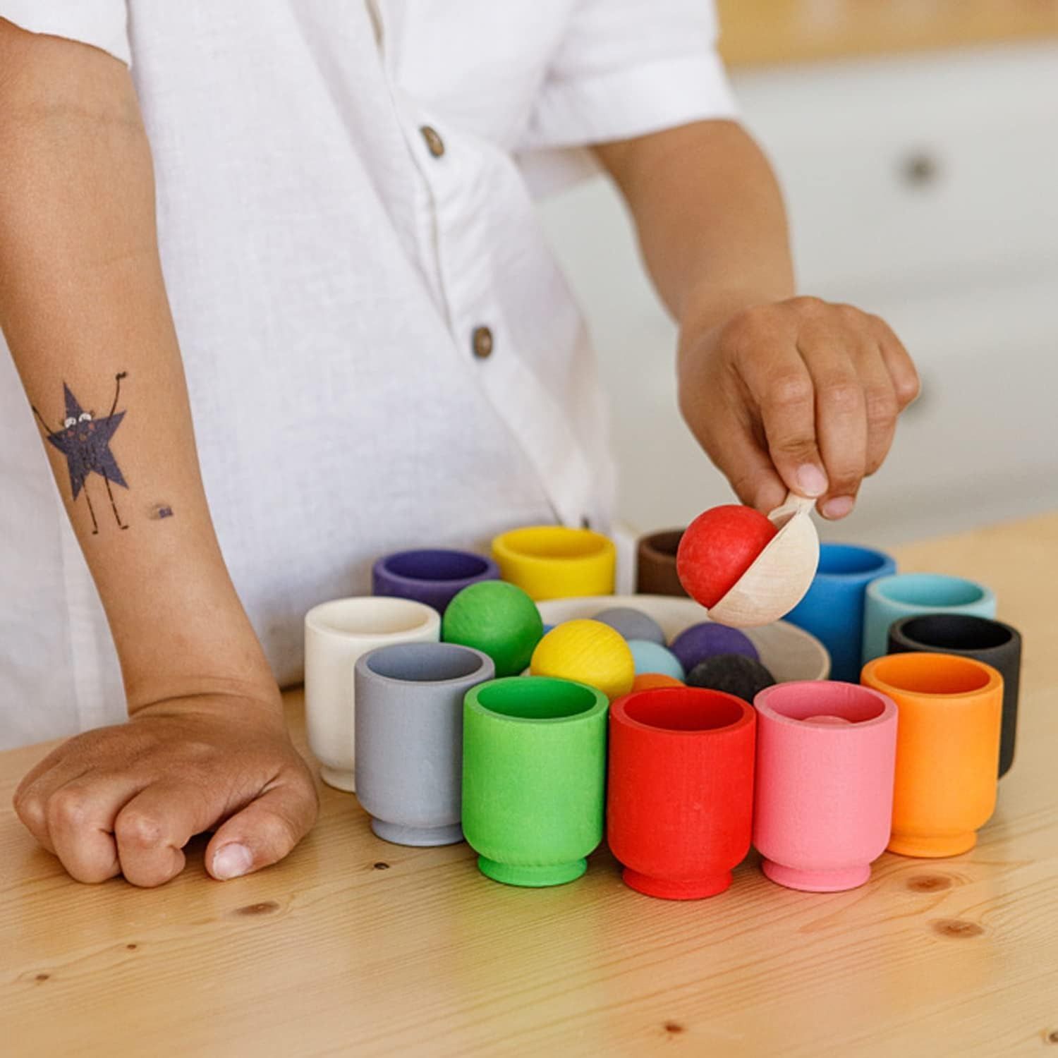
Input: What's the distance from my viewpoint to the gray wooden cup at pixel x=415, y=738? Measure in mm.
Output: 705
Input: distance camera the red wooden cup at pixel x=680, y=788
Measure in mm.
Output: 678
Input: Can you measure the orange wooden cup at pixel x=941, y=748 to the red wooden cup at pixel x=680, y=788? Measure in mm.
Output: 87
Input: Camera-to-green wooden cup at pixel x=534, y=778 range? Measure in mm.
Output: 682
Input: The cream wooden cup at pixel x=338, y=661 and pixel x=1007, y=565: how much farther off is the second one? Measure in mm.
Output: 220
